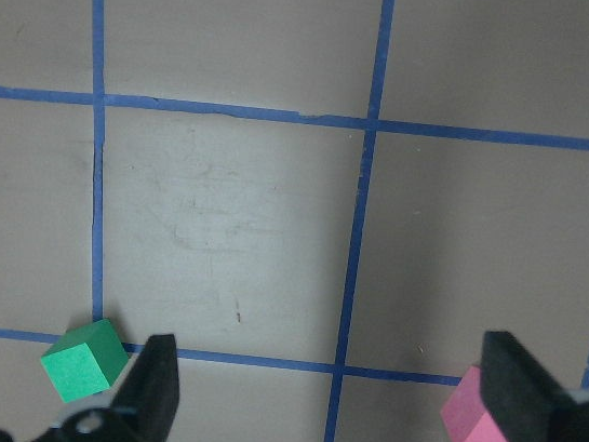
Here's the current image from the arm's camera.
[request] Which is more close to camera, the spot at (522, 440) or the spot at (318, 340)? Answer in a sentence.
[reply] It looks like the spot at (522, 440) is nearer.
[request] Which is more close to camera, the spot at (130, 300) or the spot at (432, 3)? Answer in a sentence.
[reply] It looks like the spot at (432, 3) is nearer.
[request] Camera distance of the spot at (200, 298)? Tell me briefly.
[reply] 0.482 meters.
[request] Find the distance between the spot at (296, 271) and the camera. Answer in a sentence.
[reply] Its depth is about 0.472 meters.
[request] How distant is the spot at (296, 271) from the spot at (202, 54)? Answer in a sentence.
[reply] It comes to 0.209 meters.
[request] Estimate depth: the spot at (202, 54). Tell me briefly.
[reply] About 0.428 meters from the camera.
